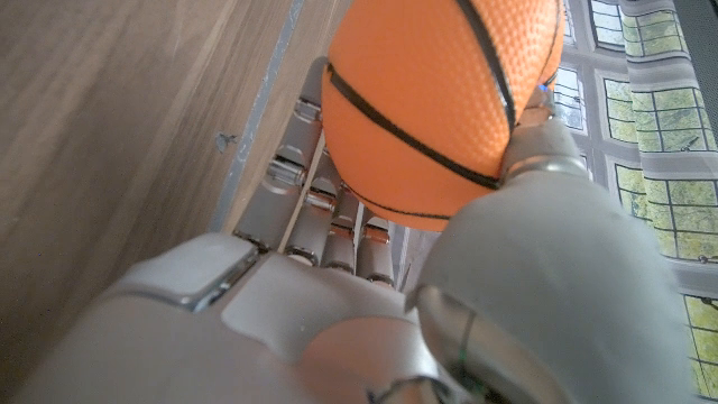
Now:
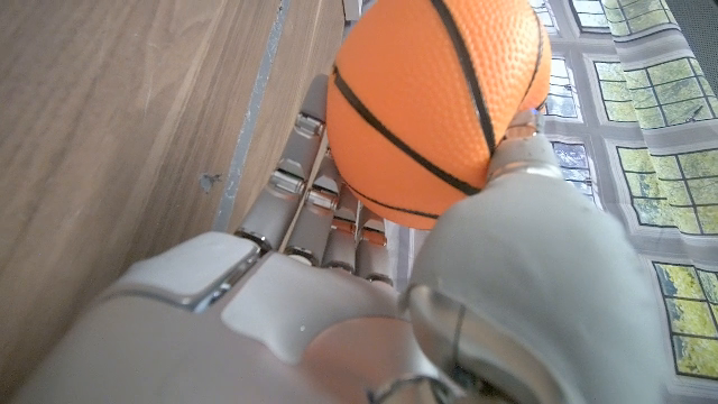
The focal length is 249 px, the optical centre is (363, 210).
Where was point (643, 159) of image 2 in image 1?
[636, 180]
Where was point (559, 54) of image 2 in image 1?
[571, 66]
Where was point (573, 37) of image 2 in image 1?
[588, 51]
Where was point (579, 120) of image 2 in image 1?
[584, 133]
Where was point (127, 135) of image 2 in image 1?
[154, 80]
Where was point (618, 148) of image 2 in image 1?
[616, 166]
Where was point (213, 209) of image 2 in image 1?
[225, 169]
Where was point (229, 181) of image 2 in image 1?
[242, 144]
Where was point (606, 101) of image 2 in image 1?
[610, 119]
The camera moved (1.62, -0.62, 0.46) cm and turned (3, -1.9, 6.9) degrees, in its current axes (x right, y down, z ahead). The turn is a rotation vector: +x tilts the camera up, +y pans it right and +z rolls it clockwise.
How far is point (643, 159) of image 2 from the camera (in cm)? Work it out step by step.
Match in image 1: (636, 180)
Lens distortion: small
With the camera's turn undone = (636, 180) rotated by (-3, 1.9, -6.9) degrees = (647, 158)
Disparity in x = 647 - 643 = 4 px, too small to triangulate
Depth ≈ 52.1 cm
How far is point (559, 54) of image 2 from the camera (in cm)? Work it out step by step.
Match in image 1: (571, 66)
Lens distortion: small, but non-square pixels can throw off triangulation
Depth ≈ 62.5 cm
